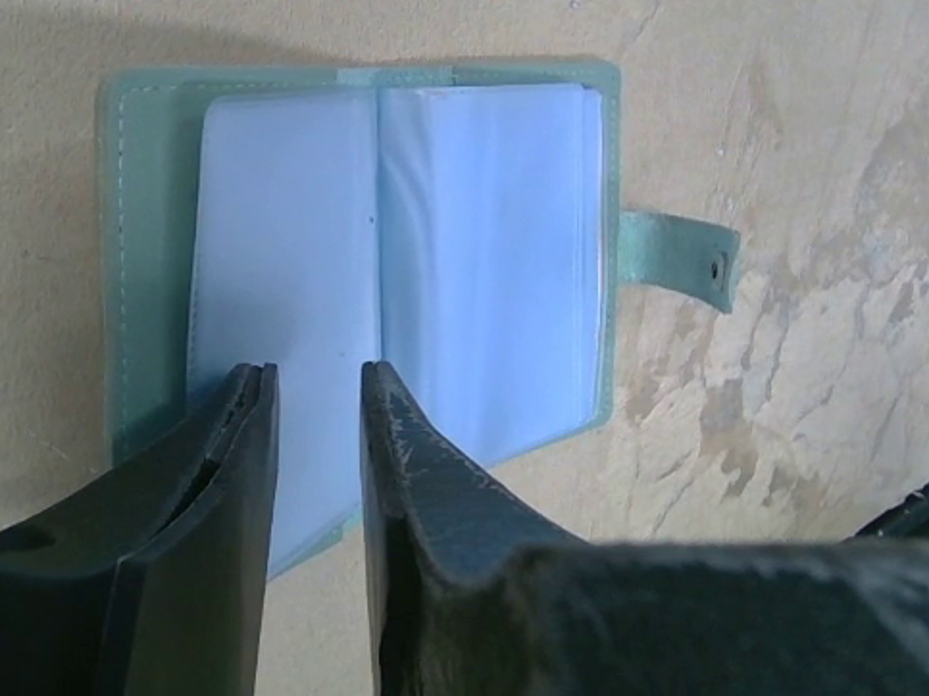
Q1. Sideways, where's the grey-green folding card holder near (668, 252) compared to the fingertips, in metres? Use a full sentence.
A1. I need to move sideways to line up with the grey-green folding card holder near (668, 252), and the move is 0.093 metres to the right.

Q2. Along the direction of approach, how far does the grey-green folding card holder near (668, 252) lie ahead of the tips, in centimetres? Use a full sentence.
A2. For the fingertips to be even with the grey-green folding card holder near (668, 252), the arm must advance 7.1 centimetres.

